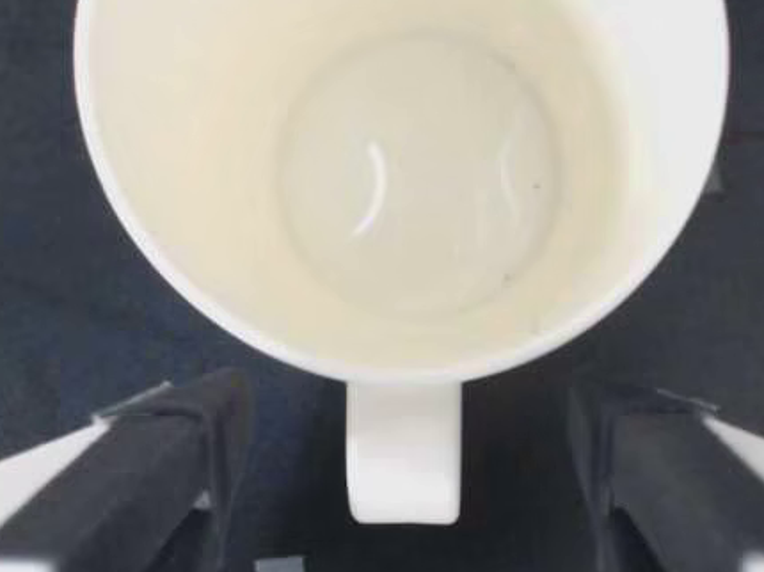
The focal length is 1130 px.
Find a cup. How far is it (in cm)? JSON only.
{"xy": [404, 173], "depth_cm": 21.9}
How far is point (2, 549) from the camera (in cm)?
7.2
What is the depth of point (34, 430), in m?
0.23
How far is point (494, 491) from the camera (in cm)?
22.3
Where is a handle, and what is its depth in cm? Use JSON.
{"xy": [404, 430], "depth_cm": 15.3}
